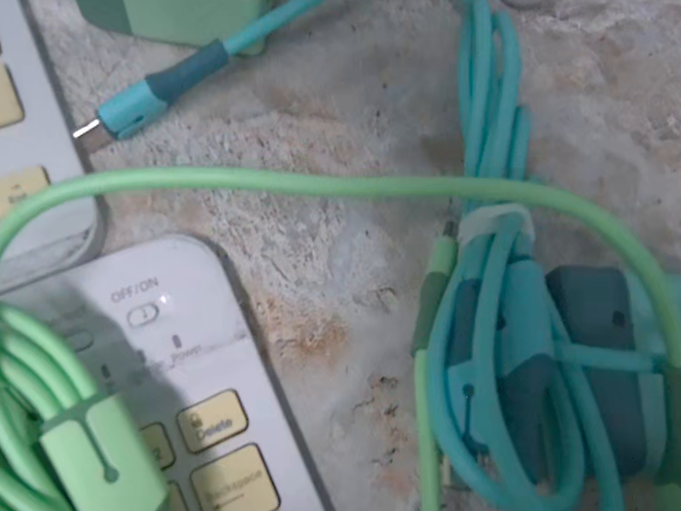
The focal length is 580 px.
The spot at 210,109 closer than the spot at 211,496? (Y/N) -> N
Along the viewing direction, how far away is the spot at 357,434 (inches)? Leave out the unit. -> 5.1
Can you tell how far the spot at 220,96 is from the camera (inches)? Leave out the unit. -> 6.0
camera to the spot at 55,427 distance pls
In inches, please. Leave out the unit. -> 3.7
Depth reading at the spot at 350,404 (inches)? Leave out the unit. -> 5.2
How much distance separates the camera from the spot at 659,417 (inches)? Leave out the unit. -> 4.5
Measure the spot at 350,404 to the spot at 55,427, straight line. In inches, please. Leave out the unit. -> 2.5
